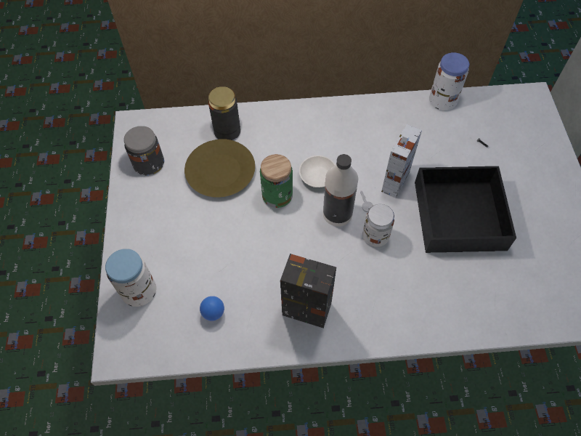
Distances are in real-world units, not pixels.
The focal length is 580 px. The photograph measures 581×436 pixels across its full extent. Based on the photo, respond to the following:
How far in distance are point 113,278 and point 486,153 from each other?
93.2 centimetres

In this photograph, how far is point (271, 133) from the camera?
1.473 m

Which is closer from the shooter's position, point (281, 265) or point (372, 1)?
point (281, 265)

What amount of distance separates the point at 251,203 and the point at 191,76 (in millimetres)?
657

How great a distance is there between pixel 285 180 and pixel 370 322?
1.167 feet

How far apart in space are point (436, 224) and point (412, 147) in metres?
0.203

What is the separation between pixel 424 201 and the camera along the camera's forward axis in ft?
4.256

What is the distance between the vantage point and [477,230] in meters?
1.323

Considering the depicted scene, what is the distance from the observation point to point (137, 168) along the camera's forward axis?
4.548 ft

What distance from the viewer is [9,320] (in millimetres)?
2131

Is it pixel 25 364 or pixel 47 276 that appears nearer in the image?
pixel 25 364

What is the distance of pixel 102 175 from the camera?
245.1cm

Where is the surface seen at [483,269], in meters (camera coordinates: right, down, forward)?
(0.427, 0.115, 1.276)

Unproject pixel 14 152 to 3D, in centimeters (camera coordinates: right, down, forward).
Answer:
(-120.6, -28.4, 251.5)

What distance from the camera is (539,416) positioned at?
194.3 cm

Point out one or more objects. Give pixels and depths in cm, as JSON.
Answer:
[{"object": "box", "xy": [401, 160], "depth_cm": 124.7}, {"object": "bowl", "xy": [315, 170], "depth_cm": 140.9}, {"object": "bottle", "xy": [340, 192], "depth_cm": 120.8}, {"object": "jar", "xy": [224, 113], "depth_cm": 136.2}]

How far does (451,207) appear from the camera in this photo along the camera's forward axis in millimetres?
1354

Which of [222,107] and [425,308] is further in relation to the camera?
[222,107]
